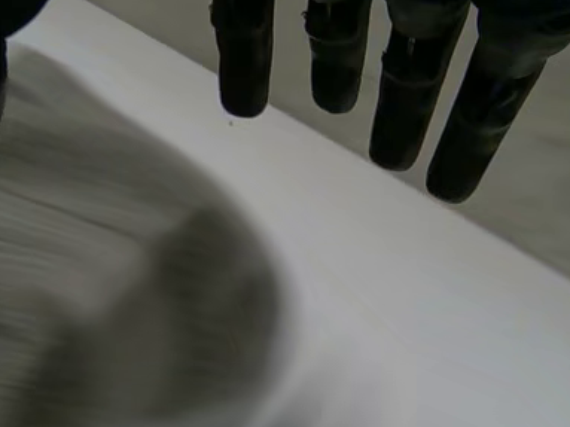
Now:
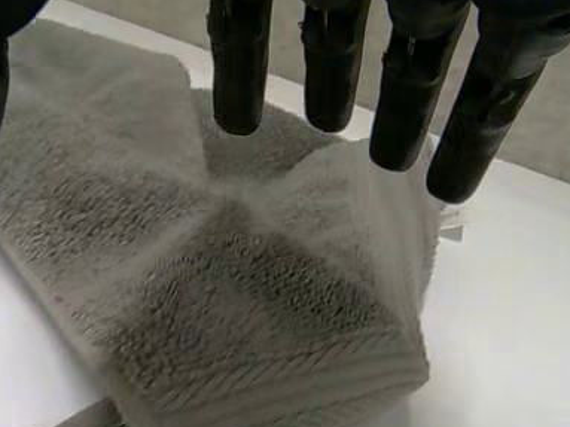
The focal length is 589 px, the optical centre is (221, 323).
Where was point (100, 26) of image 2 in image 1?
out of view
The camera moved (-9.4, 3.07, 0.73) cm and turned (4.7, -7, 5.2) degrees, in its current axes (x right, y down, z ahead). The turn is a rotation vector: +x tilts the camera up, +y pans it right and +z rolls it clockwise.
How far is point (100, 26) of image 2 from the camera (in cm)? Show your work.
Match in image 1: out of view, so can't triangulate
Depth by eye: about 77.5 cm
